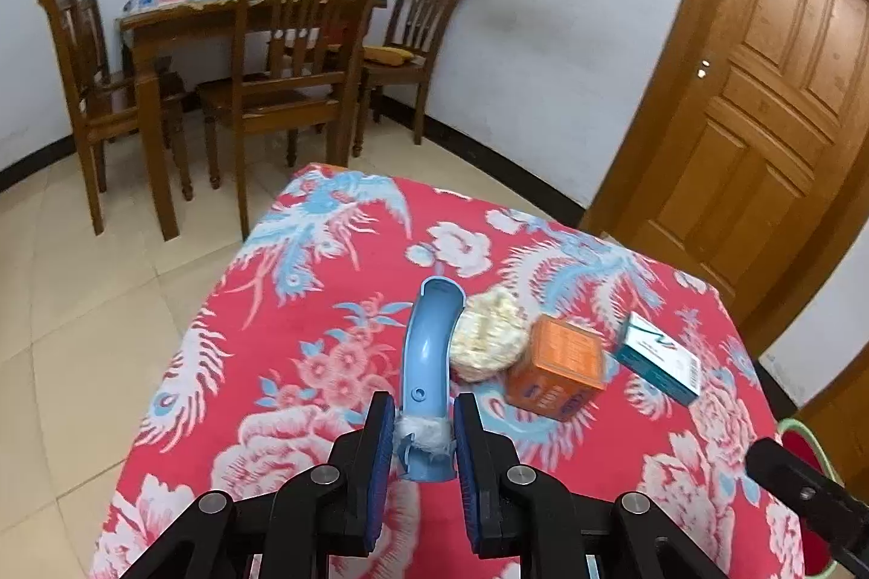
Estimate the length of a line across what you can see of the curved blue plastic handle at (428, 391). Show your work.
Real size ≈ 7.4 cm
Endpoints: (423, 482), (435, 276)
Size in the image = √((435 - 423)² + (482 - 276)²) = 206 px
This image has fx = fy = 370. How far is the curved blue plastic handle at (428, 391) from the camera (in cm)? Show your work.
Depth = focal length × real size / size in the image = 370 × 7.4 / 206 = 13.3 cm
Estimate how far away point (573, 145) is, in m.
1.356
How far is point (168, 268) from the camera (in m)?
0.918
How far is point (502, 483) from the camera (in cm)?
7.4
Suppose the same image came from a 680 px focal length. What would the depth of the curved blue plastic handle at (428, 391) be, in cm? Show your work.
Depth = focal length × real size / size in the image = 680 × 7.4 / 206 = 24.4 cm
